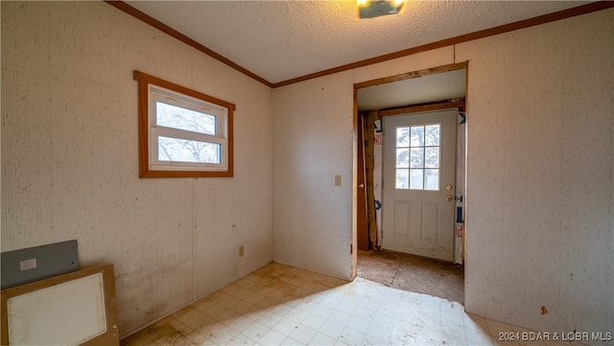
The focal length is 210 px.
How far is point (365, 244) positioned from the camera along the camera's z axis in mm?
3430

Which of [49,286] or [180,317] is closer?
[49,286]

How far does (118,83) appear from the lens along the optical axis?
1.49 meters

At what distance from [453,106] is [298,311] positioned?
3147 millimetres

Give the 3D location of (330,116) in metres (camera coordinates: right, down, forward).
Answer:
(0.28, -0.66, 2.48)

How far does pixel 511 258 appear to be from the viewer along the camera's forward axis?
1709mm

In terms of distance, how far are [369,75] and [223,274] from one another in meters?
2.61

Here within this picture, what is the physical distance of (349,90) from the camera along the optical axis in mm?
2361

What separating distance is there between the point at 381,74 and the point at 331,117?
68 cm

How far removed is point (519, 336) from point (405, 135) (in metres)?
2.41

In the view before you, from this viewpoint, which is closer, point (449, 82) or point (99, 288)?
point (99, 288)

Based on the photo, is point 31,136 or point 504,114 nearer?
point 31,136

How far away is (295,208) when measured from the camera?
8.94 ft

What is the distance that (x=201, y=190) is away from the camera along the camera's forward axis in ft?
6.64

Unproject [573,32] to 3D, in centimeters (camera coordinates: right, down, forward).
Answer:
(193, -102, 153)

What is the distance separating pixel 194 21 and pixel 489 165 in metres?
2.68

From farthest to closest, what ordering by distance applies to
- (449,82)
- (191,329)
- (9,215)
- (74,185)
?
1. (449,82)
2. (191,329)
3. (74,185)
4. (9,215)

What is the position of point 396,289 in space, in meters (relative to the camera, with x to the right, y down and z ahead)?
(0.94, 1.22, 2.21)

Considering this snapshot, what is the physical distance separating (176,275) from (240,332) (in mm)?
744

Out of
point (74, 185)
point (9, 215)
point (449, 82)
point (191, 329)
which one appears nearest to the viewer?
point (9, 215)

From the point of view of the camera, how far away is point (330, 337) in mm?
1555

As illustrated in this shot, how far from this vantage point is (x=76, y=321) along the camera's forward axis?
1.26m

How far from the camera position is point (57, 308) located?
121 centimetres
